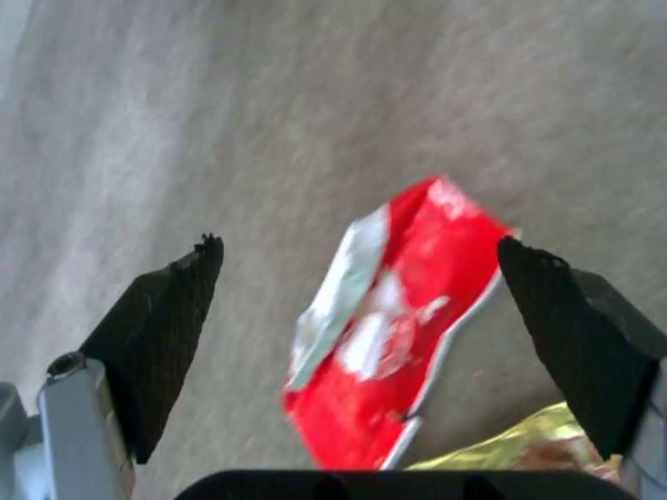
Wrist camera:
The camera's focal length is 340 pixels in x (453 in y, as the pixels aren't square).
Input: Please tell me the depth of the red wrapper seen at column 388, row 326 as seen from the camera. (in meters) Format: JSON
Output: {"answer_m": 0.20}
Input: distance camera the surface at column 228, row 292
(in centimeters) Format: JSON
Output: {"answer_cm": 28}
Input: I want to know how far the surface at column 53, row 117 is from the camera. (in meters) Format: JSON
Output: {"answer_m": 0.40}
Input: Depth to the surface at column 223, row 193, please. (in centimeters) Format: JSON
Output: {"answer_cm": 30}
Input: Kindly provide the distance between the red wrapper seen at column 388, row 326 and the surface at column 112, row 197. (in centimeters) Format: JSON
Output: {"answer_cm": 31}
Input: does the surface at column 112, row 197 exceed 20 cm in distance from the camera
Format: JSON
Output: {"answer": true}
